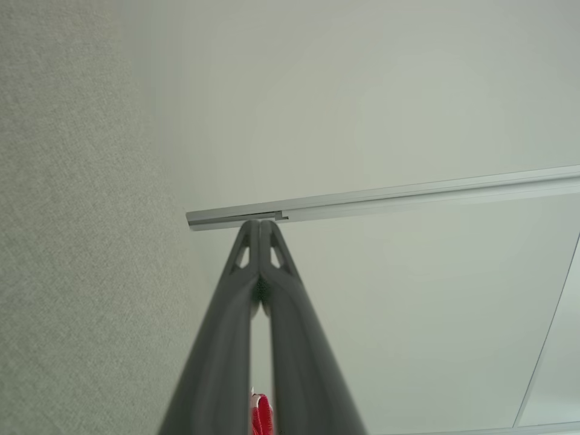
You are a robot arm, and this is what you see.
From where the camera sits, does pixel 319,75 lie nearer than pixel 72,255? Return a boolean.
false
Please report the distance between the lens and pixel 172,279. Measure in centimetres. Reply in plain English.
The image puts pixel 172,279 at a depth of 33.2 cm.
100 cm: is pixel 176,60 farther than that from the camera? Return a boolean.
false
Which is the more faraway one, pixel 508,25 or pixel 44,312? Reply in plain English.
Between pixel 44,312 and pixel 508,25, the one that lies farther from the camera is pixel 508,25.
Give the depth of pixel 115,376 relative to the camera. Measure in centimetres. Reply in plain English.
Along the camera's viewing axis, pixel 115,376 is 21.9 cm out.
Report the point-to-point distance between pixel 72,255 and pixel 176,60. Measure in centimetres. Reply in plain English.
The segment joining pixel 72,255 and pixel 176,60 has a length of 53.3 cm.
